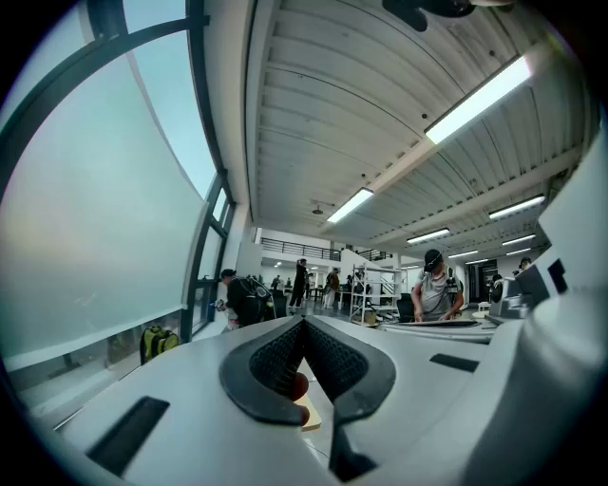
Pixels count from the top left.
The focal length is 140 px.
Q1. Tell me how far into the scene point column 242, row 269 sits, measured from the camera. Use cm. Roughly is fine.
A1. 236

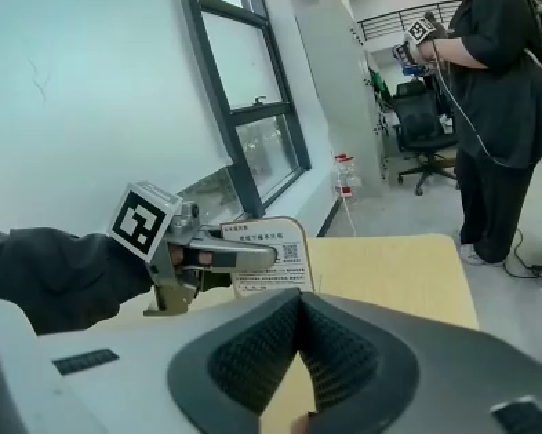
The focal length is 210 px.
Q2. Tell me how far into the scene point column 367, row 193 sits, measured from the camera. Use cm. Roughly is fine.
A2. 181

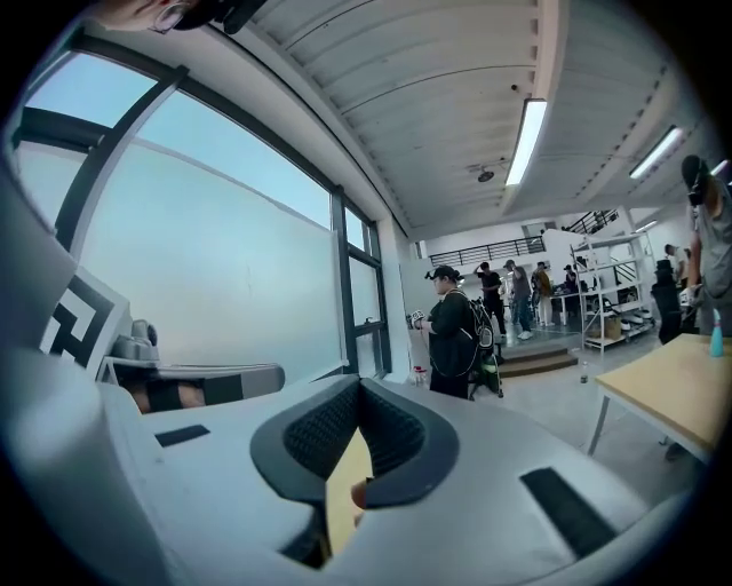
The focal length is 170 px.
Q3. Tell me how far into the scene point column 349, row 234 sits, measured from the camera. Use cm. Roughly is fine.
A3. 200

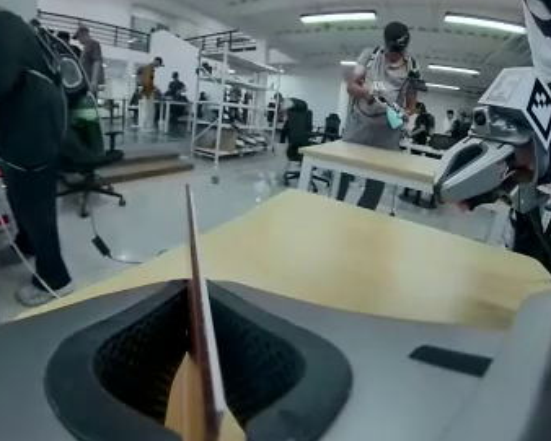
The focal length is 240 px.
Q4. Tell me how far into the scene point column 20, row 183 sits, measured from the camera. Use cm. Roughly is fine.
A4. 58

